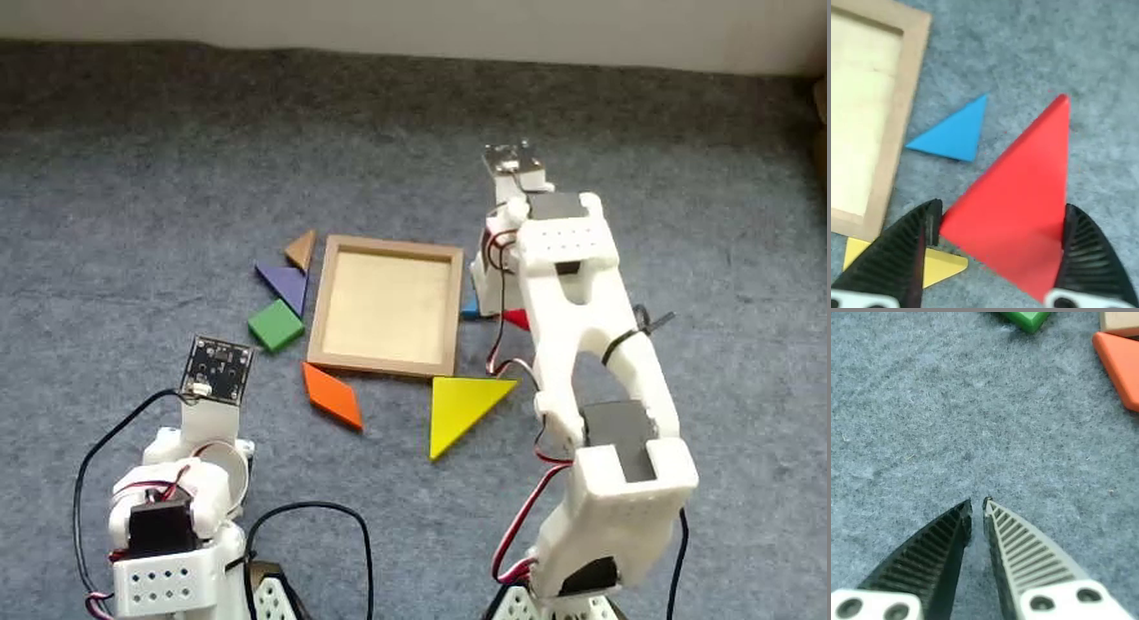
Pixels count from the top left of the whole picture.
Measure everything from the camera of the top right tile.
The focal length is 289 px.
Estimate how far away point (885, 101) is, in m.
0.14
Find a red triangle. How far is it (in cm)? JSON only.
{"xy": [1017, 205], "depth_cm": 11.3}
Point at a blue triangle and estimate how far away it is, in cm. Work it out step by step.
Position in the image: (953, 136)
Endpoints: (945, 119), (972, 160)
Size in pixels = √((972 - 945)² + (160 - 119)²) = 49 px
Actual size ≈ 2.5 cm
Depth = focal length · actual size / size in pixels = 289 · 2.5 / 49 = 14.7 cm
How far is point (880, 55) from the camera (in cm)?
13.5
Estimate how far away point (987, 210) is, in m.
0.11
